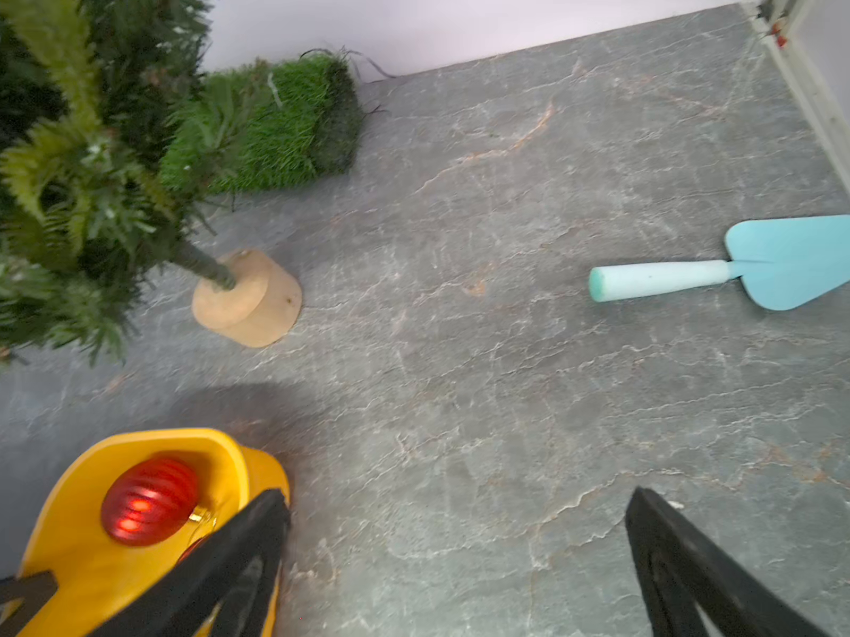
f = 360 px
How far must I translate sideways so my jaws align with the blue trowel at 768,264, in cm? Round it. 24 centimetres to the right
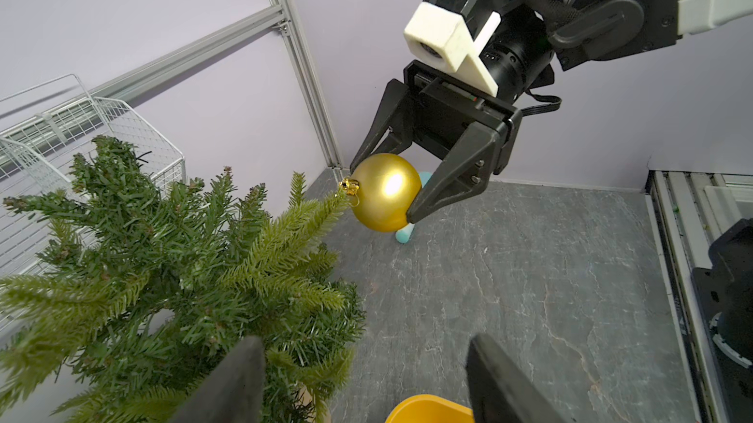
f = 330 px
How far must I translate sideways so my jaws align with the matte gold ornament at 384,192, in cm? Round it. 2 centimetres to the right
